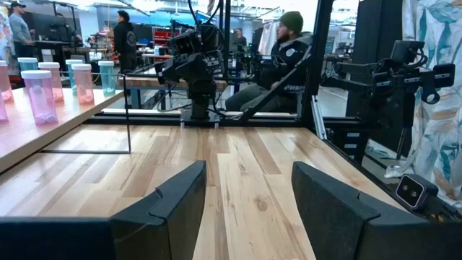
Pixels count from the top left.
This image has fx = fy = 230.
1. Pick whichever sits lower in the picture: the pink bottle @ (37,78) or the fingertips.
the fingertips
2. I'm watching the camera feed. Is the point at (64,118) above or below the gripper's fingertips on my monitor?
above
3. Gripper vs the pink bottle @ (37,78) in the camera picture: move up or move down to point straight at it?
up
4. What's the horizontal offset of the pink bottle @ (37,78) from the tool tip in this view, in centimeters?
23.2 to the left
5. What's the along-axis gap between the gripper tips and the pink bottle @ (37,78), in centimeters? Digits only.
17.0
